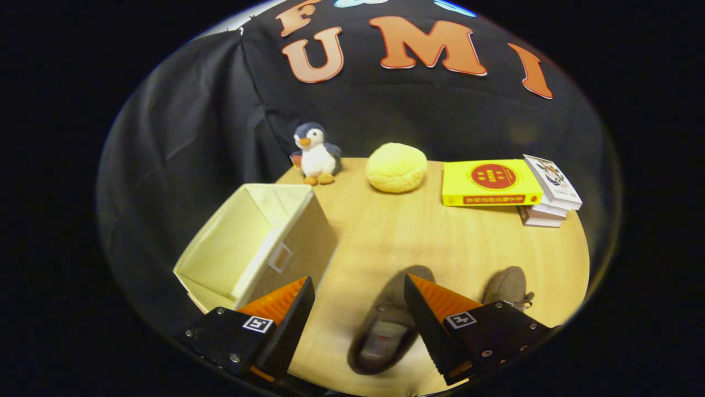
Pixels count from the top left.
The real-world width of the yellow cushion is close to 16 cm.
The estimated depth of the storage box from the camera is 34 cm.
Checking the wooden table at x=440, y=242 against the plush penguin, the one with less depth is the wooden table.
